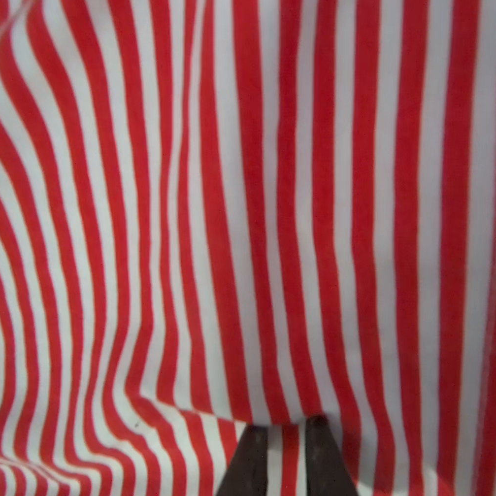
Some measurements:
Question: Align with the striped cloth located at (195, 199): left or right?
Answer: Left

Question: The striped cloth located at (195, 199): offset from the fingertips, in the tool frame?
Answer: Left 2.3 cm / up 6.0 cm / forward 1.9 cm

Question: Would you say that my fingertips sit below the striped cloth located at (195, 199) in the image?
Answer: Yes

